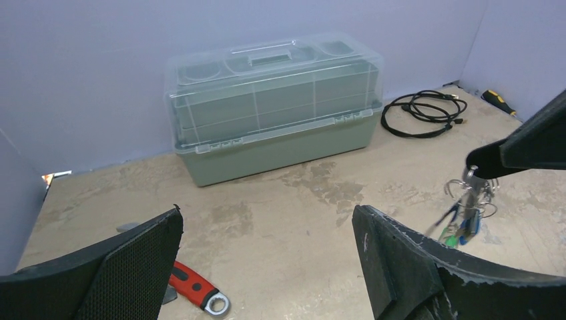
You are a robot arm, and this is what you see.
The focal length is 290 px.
How much distance separates the camera from the spot at pixel (65, 183) (inches)? Answer: 24.7 inches.
How far is the spot at pixel (380, 195) to the spot at pixel (19, 57) (inches)? Answer: 28.1 inches.
Can you estimate how far the spot at pixel (255, 80) is from the spot at pixel (179, 127) (inches)? Answer: 6.1 inches.
What's the depth of the spot at pixel (348, 208) in this frame (inches)? Answer: 20.9 inches.
Is it the spot at pixel (380, 195) or the spot at pixel (398, 284) that's closer to the camera? Answer: The spot at pixel (398, 284).
Checking: how far is the spot at pixel (19, 57) from my camera right now (inches)? Answer: 20.2 inches.
Where along the depth axis is the spot at pixel (179, 127), counting from the camera (inches)? Answer: 19.6 inches.
